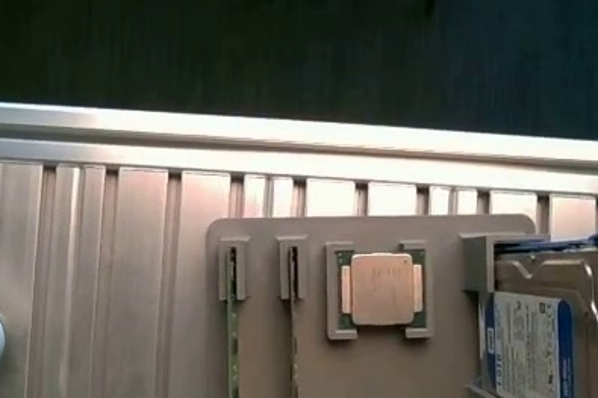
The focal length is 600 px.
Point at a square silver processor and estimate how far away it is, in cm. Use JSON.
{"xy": [385, 288], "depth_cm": 36.1}
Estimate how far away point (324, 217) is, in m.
0.378
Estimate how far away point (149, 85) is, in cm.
123.3
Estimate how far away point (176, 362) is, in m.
0.375
